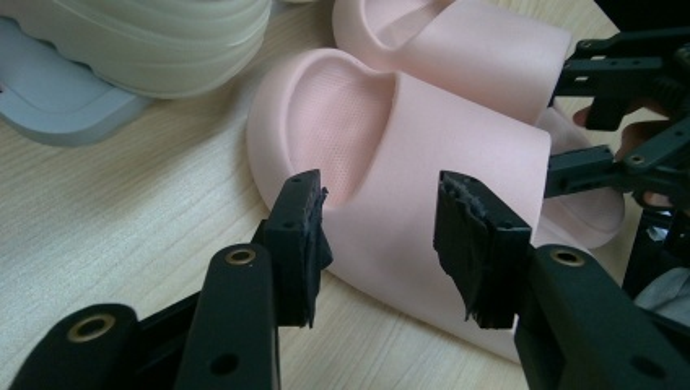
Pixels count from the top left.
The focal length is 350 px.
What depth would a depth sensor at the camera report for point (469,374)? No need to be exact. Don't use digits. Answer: Eight inches.
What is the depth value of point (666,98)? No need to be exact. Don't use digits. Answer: Seven inches.
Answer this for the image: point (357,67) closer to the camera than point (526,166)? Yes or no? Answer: No.
